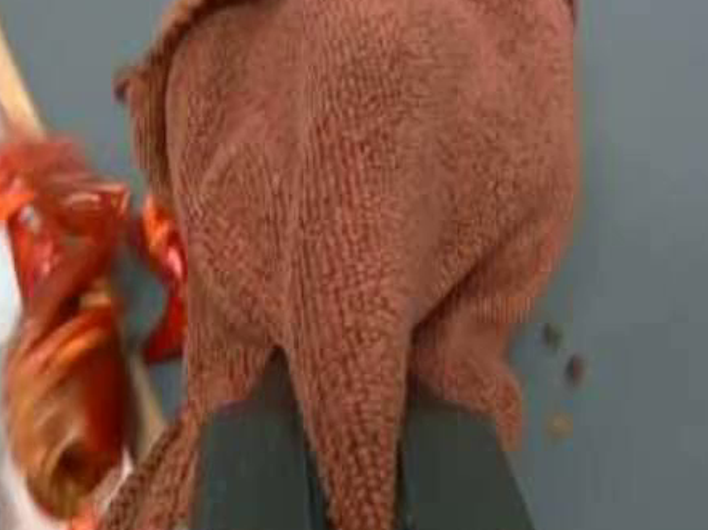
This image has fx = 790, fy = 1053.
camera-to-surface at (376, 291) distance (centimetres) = 12.1
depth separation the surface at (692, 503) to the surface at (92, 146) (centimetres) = 8.8
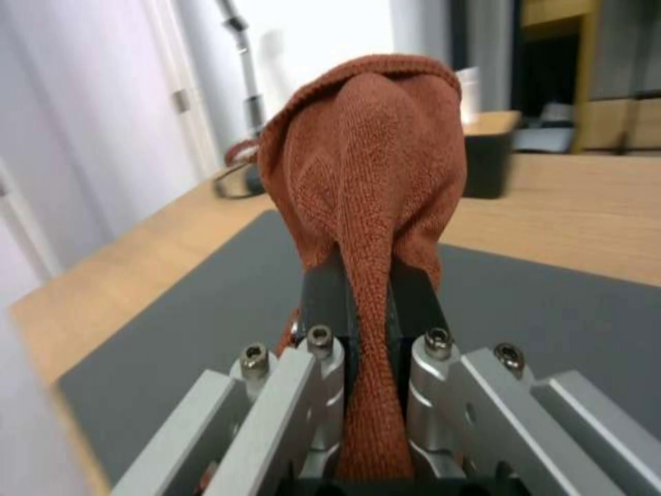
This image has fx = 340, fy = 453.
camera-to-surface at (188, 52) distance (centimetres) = 106.6
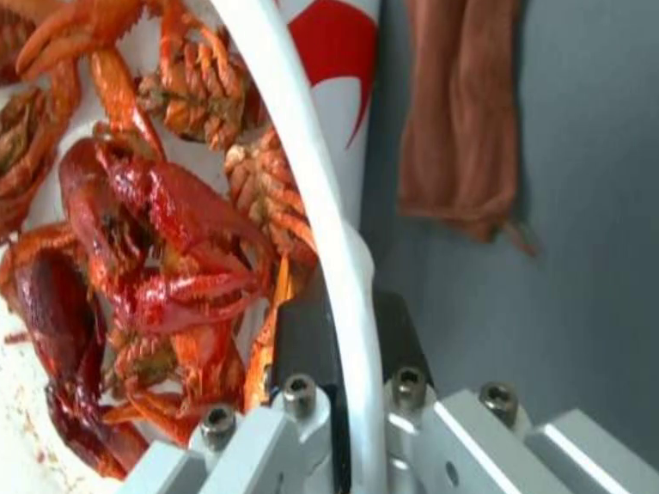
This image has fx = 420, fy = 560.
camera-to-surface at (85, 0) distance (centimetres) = 13.5
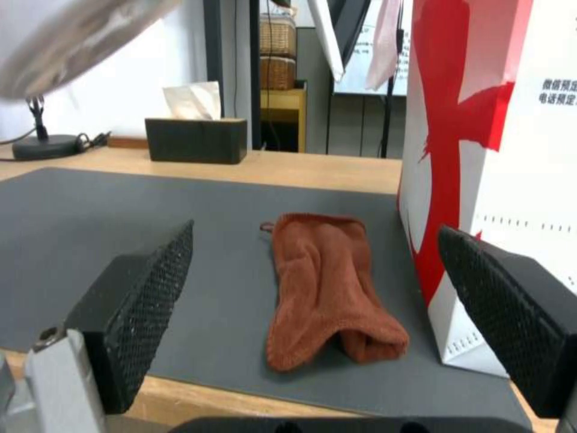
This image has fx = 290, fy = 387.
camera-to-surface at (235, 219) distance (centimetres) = 44.7
